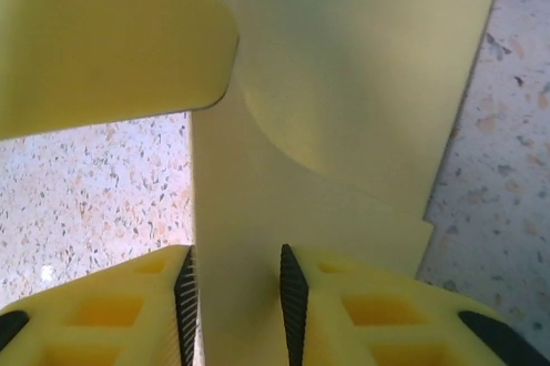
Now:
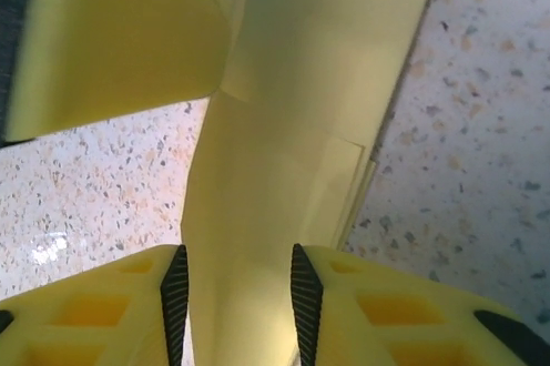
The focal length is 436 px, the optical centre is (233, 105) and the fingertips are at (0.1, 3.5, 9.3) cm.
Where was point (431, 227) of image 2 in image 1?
[504, 298]
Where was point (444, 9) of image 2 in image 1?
[517, 63]
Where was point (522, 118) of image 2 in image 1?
out of view
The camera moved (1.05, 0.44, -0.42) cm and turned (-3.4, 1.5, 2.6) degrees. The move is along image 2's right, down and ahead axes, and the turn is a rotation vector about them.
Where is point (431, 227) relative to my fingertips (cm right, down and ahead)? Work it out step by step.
Same point in image 1: (504, 298)
Lens distortion: small
Without the rotation = (504, 298) rotated by (3.4, -1.5, -2.6) degrees = (490, 253)
Parallax in x = 490 - 431 = 59 px
Pixels from centre = 490 - 233 = 257 px
Depth = (focal length × move right - pixels from centre × move ahead) / parallax = (436 × 1.05 - 257 × (-0.42)) / 59 = (457.8 - (-107.94)) / 59 = 565.74 / 59 = 9.6 cm
Right of the camera = (x - centre x) × depth / focal length = (431 - 233) × 9.6 / 436 = 4.4 cm
Down from the camera = (y - centre y) × depth / focal length = (227 - 105) × 9.6 / 436 = 2.7 cm
Offset = (right, down, depth) - fingertips = (4.4, 2.7, 9.6) - (0.1, 3.5, 9.3) = (4.3, -0.8, 0.3) cm
Between the fingers? maybe
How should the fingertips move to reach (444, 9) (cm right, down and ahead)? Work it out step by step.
Same point in image 1: (517, 63)
Lens distortion: small
Without the rotation = (517, 63) rotated by (3.4, -1.5, -2.6) degrees = (501, 25)
Parallax in x = 501 - 444 = 57 px
Pixels from centre = 501 - 233 = 268 px
Depth = (focal length × move right - pixels from centre × move ahead) / parallax = (436 × 1.05 - 268 × (-0.42)) / 57 = (457.8 - (-112.56)) / 57 = 570.36 / 57 = 10.0 cm
Right of the camera = (x - centre x) × depth / focal length = (444 - 233) × 10.0 / 436 = 4.8 cm
Down from the camera = (y - centre y) × depth / focal length = (9 - 105) × 10.0 / 436 = -2.2 cm
Offset = (right, down, depth) - fingertips = (4.8, -2.2, 10.0) - (0.1, 3.5, 9.3) = (4.7, -5.7, 0.7) cm
Between the fingers? no
